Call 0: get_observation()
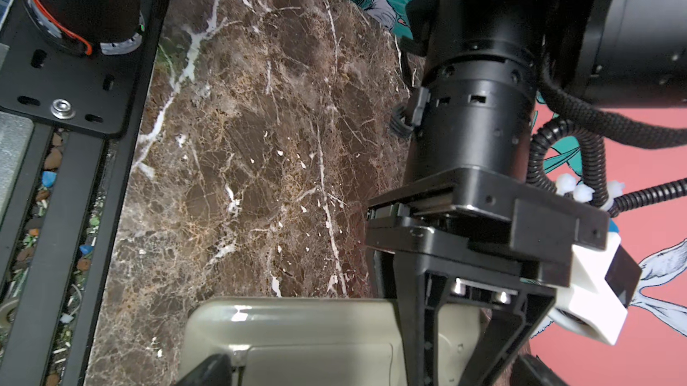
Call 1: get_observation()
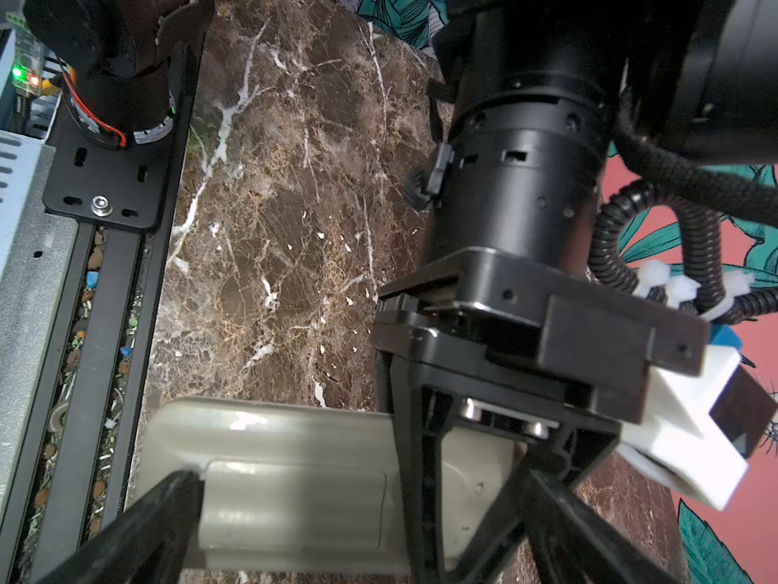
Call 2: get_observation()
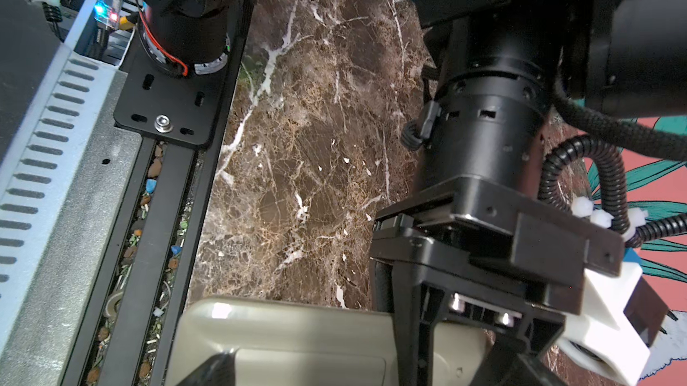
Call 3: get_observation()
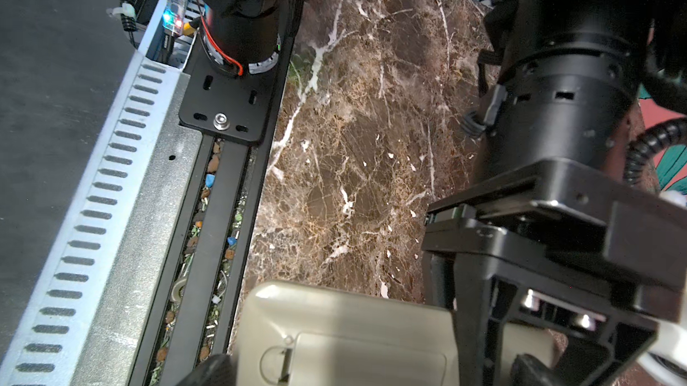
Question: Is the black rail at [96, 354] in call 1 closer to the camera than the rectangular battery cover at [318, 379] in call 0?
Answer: No.

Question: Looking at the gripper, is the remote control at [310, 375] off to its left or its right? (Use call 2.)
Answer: left

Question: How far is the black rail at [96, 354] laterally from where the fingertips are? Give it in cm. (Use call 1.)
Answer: left 18.1

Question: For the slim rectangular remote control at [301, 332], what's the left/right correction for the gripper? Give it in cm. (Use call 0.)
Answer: left 2.4

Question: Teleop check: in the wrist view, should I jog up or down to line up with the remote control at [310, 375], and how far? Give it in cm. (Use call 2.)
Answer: down 0.9

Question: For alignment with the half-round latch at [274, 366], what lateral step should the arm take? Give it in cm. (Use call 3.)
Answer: left 3.1

